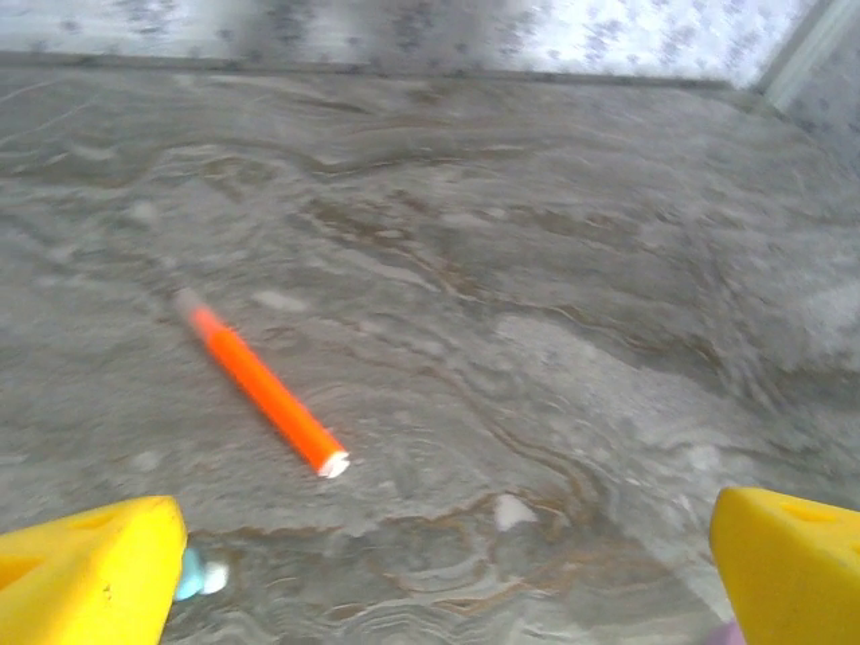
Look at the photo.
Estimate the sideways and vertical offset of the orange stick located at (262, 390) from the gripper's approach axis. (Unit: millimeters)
Left 91 millimeters; down 74 millimeters.
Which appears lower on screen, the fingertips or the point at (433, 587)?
The point at (433, 587).
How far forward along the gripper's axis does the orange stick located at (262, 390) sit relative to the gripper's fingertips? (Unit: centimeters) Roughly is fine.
Approx. 16 centimeters.
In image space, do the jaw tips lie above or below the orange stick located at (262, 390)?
Below.
